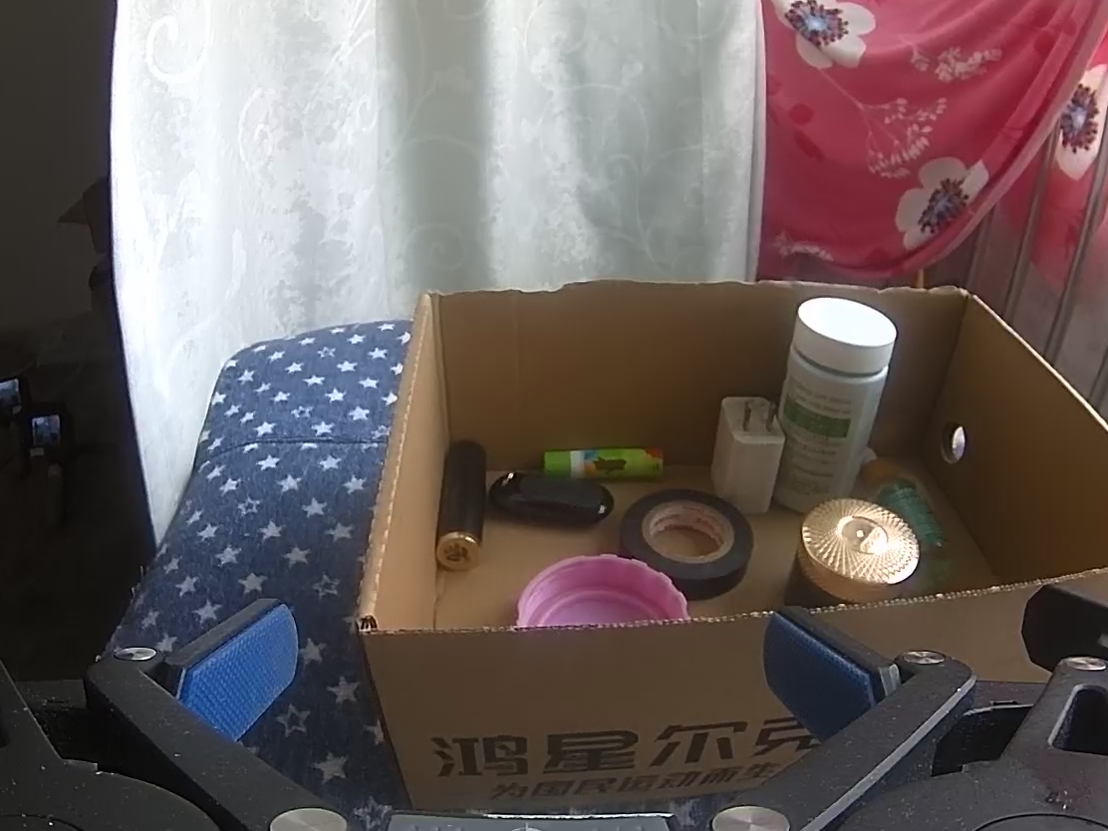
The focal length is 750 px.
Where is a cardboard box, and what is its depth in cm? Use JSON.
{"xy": [579, 736], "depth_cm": 22.2}
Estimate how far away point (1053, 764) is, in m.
0.061
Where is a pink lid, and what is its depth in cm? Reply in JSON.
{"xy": [601, 592], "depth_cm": 32.0}
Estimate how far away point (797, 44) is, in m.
1.179
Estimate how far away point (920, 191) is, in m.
1.152
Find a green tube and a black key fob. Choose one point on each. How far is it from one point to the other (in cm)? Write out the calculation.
Green tube: pixel (604, 462), depth ~ 38.9 cm
Black key fob: pixel (551, 497), depth ~ 36.9 cm
Gap across the image ~ 3.3 cm
Depth gap = 38.9 - 36.9 = 2.0 cm
Total distance = sqrt(gap across the image**2 + depth gap**2) = sqrt(3.3**2 + 2.0**2) = 3.9 cm
